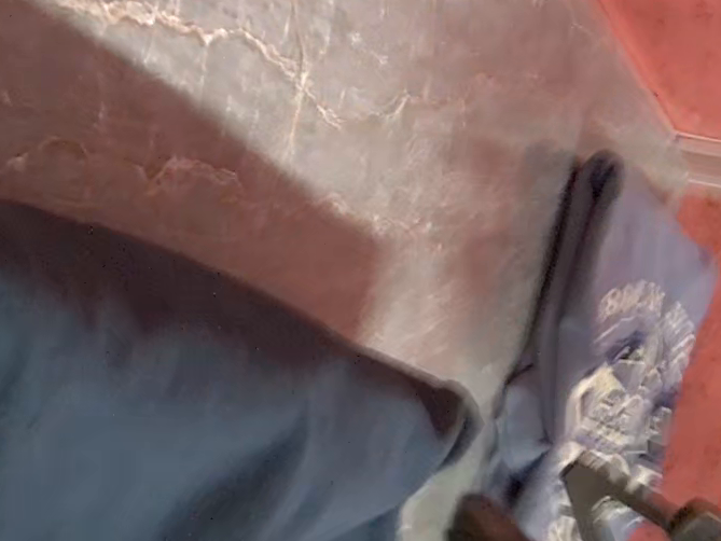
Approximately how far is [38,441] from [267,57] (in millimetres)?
142

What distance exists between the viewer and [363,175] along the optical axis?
0.296m

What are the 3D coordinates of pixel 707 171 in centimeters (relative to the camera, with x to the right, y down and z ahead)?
(29.8, -9.4, 78.0)

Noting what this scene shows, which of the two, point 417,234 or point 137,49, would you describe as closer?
point 137,49

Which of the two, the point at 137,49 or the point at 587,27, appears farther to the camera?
the point at 587,27

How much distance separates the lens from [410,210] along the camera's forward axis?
0.336 meters

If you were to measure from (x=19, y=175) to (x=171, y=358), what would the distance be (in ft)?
0.194

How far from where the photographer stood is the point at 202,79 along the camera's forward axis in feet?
0.673

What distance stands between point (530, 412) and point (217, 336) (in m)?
0.353

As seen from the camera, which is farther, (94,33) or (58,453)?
(94,33)

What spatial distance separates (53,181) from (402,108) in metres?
0.172

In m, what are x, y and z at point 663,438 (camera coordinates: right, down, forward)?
(0.209, 0.107, 0.667)

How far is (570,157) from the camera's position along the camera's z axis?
0.493 m

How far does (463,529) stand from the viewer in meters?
0.105

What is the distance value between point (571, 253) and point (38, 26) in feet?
1.289

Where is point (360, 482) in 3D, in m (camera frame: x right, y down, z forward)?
(-0.003, 0.051, 0.217)

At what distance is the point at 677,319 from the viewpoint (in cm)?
62.6

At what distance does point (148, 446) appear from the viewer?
145 millimetres

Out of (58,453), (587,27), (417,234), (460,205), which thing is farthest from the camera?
(587,27)

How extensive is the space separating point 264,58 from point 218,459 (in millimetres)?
118

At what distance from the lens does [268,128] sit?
23.9 cm

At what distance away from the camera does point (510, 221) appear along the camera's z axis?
0.439 metres

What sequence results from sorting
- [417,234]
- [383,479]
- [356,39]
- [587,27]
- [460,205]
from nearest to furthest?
[383,479] → [356,39] → [417,234] → [460,205] → [587,27]
